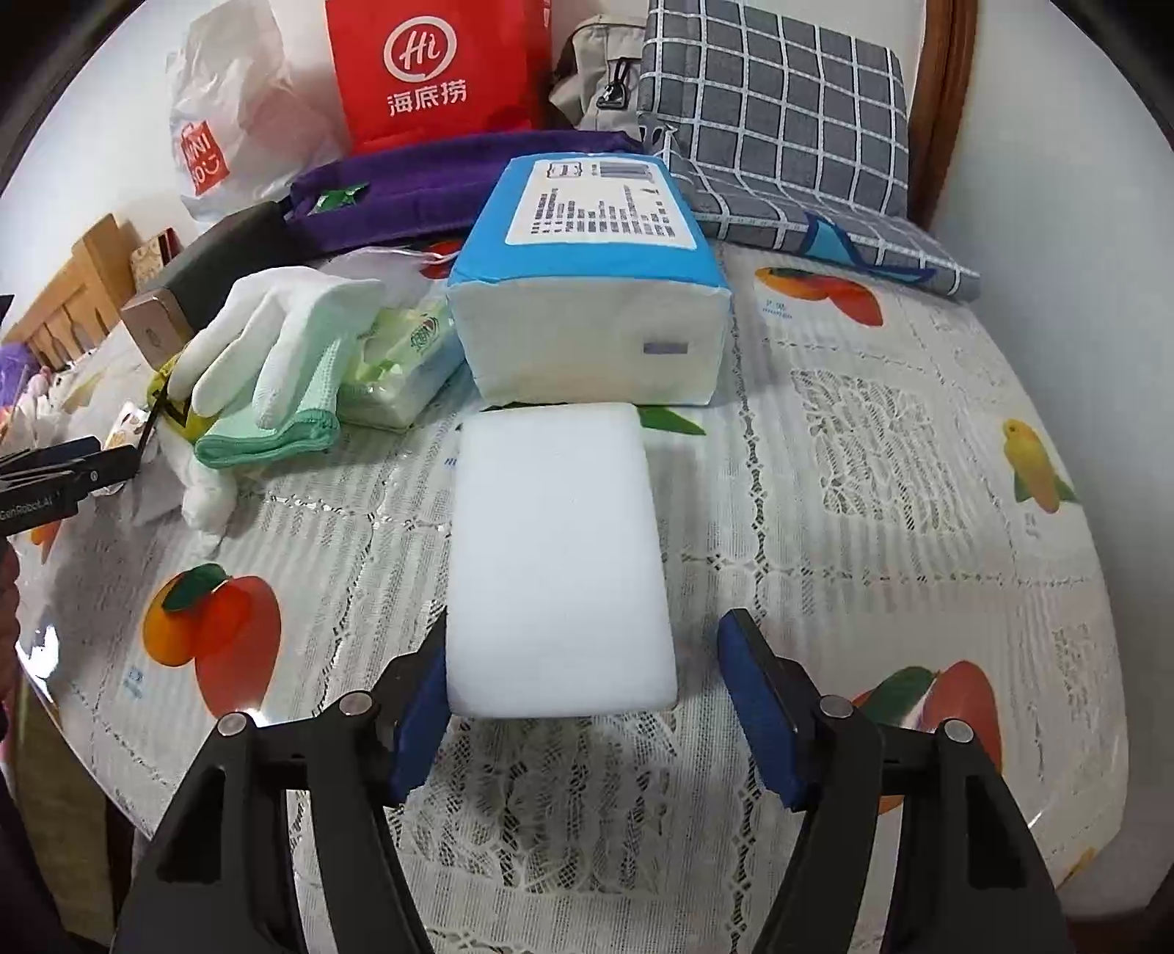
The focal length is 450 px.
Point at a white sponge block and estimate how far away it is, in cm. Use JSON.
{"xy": [556, 577], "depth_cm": 10.0}
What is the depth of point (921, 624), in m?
0.118
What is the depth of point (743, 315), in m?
0.202
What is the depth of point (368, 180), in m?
0.350
